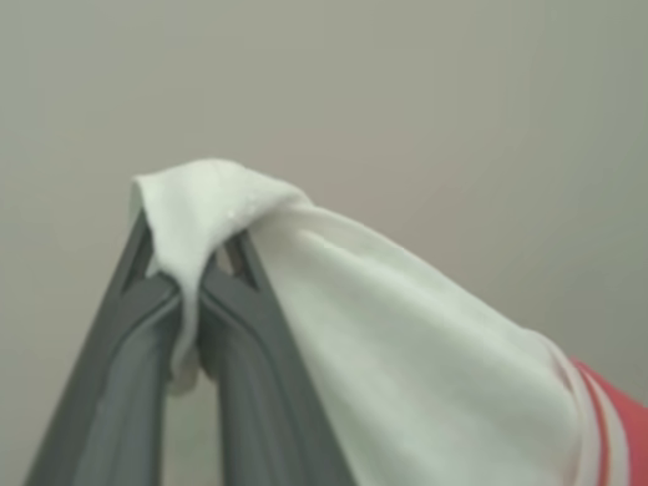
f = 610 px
Question: I want to know how far point 19,35 is from the camera.
Answer: around 25.4 centimetres

Question: Relative to the camera, is point 490,79 farther off than point 163,102?
Answer: yes

Question: Estimate the distance from the camera to point 520,221.
Answer: around 44.8 centimetres

